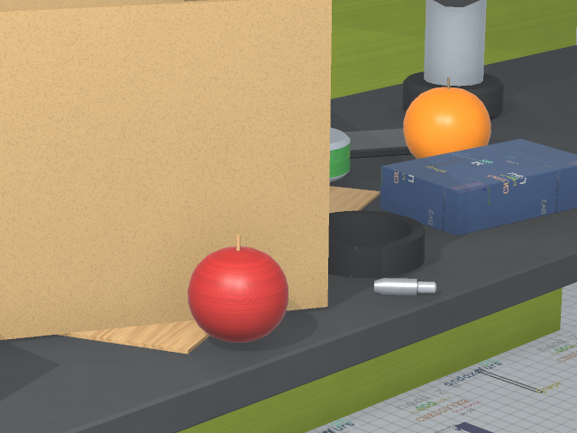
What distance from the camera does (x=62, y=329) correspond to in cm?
116.9

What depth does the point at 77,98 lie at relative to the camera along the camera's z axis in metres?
1.128

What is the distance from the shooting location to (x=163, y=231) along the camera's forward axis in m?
1.172

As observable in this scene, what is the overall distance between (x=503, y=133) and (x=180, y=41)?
2.132 ft

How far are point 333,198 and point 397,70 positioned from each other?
102.7 centimetres

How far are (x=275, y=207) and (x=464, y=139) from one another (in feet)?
1.324

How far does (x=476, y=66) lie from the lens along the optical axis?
5.816 ft

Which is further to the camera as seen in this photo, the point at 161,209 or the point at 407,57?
the point at 407,57

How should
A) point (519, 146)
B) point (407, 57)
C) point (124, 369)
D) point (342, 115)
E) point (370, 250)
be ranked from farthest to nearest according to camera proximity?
1. point (407, 57)
2. point (342, 115)
3. point (519, 146)
4. point (370, 250)
5. point (124, 369)

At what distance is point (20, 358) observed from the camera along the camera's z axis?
113.3 centimetres

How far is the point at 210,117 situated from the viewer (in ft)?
3.803

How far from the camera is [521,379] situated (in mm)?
2713

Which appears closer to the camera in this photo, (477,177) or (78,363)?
(78,363)

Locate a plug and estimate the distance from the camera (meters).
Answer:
(403, 287), 1.250 meters

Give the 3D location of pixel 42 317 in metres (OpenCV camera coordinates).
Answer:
(-0.164, 0.068, 1.162)

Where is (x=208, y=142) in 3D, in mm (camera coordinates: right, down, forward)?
(-53, -50, 1164)

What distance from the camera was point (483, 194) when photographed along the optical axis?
4.599ft

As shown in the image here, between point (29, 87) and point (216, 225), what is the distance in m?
0.161
